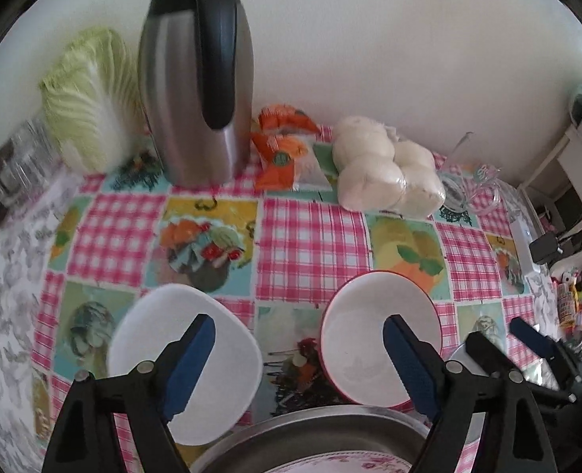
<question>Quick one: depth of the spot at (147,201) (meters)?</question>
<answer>0.268 m</answer>
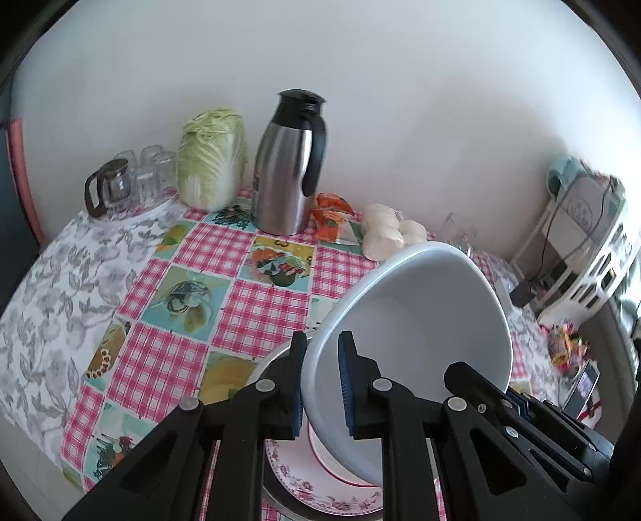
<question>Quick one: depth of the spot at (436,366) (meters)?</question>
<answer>0.144 m</answer>
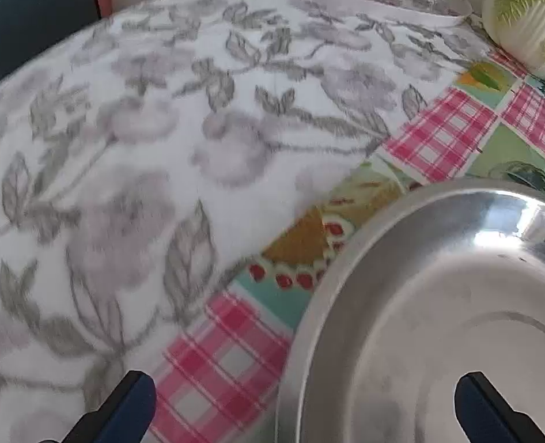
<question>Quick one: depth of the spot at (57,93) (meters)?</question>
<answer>0.242 m</answer>
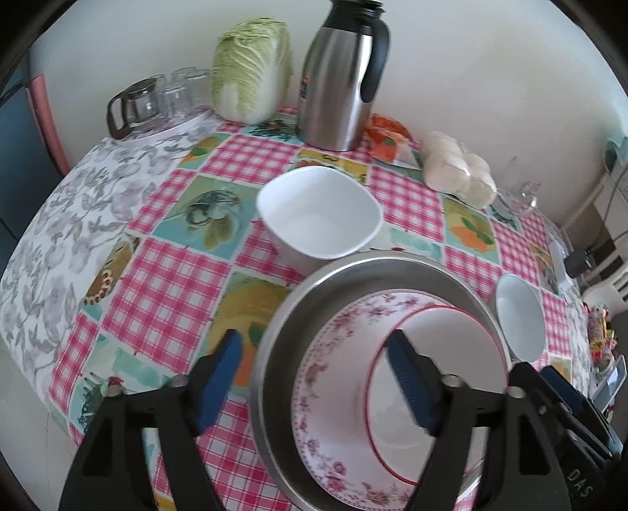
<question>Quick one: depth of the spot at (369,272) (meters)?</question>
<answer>0.193 m</answer>
